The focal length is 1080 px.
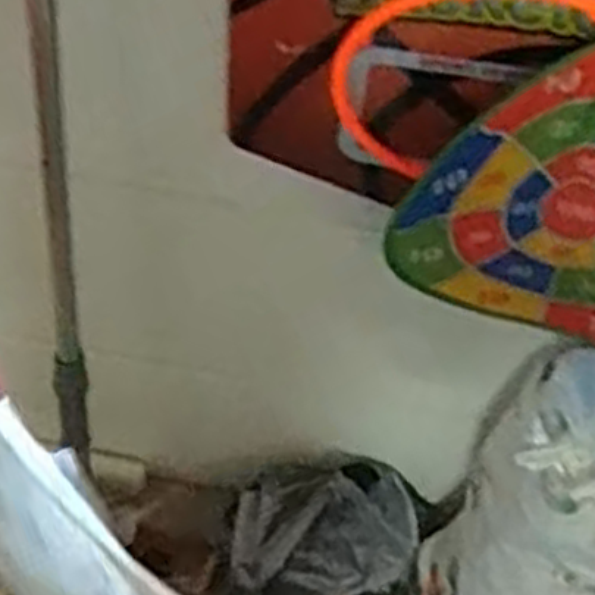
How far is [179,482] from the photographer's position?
4.913 ft

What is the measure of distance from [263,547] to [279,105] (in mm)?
662

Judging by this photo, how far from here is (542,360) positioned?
1059 mm

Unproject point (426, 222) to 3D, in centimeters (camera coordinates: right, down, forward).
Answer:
(10.5, -6.1, 87.5)

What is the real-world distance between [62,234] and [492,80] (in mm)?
377

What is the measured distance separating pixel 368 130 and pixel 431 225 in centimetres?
9.4

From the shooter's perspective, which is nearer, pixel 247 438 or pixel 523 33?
pixel 523 33

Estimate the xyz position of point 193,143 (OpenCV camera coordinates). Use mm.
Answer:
(-89, -131, 907)

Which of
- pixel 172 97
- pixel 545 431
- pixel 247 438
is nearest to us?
pixel 172 97

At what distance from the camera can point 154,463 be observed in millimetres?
1481

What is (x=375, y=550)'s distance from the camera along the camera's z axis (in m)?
1.37

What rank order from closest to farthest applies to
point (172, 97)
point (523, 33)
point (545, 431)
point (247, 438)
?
point (523, 33) → point (172, 97) → point (545, 431) → point (247, 438)

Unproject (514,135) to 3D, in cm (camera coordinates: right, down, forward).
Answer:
(16.1, -12.0, 79.7)

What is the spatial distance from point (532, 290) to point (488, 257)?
68mm

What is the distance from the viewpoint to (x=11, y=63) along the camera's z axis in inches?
37.26

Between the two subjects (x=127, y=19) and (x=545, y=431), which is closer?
(x=127, y=19)

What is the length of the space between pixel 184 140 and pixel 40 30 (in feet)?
0.54

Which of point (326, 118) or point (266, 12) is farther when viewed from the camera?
point (326, 118)

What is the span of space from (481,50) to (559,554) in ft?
1.65

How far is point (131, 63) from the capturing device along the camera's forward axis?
0.81 m

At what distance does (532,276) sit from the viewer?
93.6 cm

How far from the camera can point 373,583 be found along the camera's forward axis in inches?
53.59

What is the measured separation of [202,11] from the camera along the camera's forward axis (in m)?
0.77
